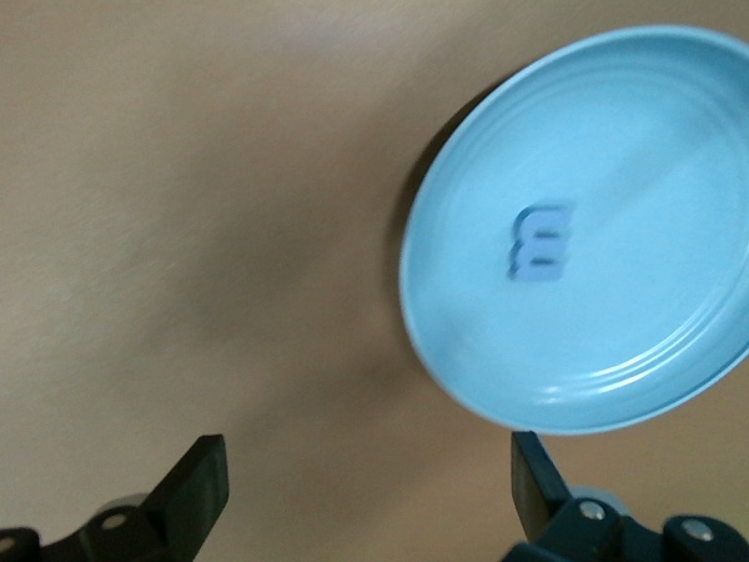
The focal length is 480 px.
1. If every pixel's x were replaced by width minus x, which side would the blue plate at (x=699, y=337) land on, right or left?
left
2. If we cropped this photo down to only its right half, would the blue letter still be in it?
yes
3. Pushing the blue plate at (x=699, y=337) leftward: does that bring it nearer the image centre?
yes
